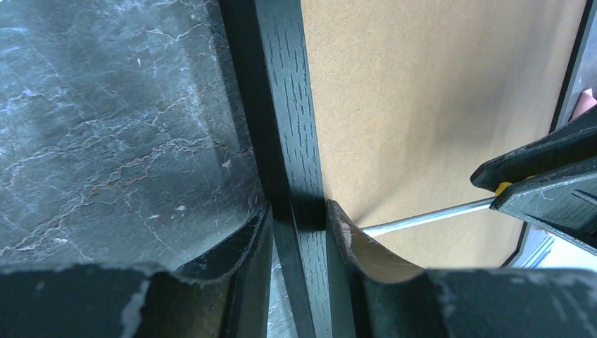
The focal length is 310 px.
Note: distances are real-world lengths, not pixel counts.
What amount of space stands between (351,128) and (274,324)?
128mm

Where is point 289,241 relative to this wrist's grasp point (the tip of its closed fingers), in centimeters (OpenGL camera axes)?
(-0.5, -1.7, -0.3)

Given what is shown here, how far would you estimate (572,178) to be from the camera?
143mm

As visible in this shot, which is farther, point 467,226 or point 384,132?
point 467,226

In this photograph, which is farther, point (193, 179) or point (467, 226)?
point (467, 226)

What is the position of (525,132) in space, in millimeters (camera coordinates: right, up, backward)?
(239, 41, -325)

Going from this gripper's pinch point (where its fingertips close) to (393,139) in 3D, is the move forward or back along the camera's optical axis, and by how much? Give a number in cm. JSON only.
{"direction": "forward", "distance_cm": 3.0}

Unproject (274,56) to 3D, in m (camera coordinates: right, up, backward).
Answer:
(-0.010, 0.041, -0.110)

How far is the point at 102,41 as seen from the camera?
0.307ft

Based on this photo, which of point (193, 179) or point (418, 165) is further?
point (418, 165)

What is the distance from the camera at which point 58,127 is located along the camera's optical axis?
0.094m

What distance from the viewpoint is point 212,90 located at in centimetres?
11.9

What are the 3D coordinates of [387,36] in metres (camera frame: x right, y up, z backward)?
(0.041, 0.065, -0.149)

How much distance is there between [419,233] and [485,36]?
14.9 centimetres

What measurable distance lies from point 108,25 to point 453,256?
319mm

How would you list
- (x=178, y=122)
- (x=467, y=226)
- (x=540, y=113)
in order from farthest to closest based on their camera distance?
(x=540, y=113)
(x=467, y=226)
(x=178, y=122)

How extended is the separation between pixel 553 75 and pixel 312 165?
0.339 metres

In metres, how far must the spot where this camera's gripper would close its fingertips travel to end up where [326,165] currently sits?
0.025

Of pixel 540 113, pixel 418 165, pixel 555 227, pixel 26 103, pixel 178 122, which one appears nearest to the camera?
pixel 26 103

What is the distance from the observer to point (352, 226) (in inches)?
4.24

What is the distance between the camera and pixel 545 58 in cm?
29.4

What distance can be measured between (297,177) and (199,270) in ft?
0.228

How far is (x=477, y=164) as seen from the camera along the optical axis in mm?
268

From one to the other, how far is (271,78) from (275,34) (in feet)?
0.050

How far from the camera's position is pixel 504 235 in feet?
1.303

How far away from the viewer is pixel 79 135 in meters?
0.098

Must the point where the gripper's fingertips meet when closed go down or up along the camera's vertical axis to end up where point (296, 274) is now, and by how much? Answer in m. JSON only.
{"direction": "down", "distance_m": 0.037}
